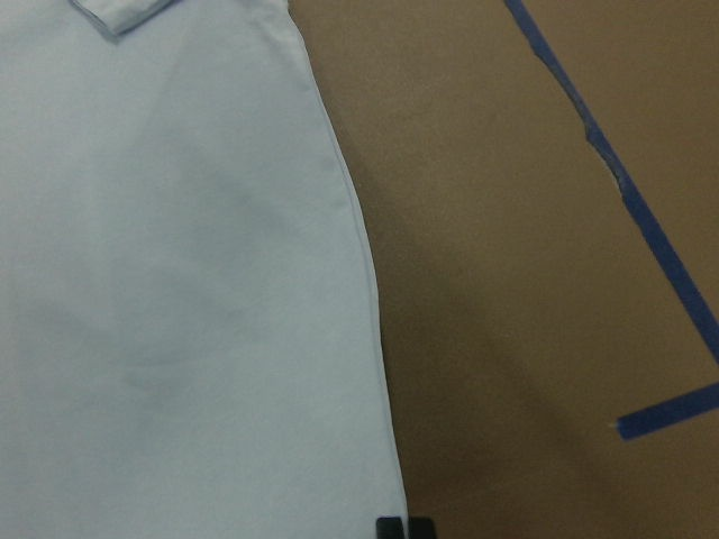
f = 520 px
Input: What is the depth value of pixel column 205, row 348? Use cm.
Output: 26.4cm.
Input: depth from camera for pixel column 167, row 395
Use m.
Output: 0.258m.
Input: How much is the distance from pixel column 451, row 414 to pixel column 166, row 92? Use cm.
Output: 25.8cm.
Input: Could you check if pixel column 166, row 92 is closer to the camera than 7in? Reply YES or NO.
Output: NO.
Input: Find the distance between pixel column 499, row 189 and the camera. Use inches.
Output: 10.9in.
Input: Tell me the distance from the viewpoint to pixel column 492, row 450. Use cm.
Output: 23.2cm.
